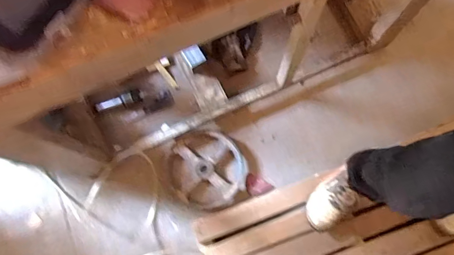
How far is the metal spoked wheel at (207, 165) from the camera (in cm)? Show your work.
Edge pixels: (166, 169), (248, 169)
Physical span ≈ 27.5 cm
Span in the image = 248 - 166 = 82 px
Focal length ≈ 370 px
Depth = focal length · physical span / span in the image = 370 · 27.5 / 82 = 124.1 cm
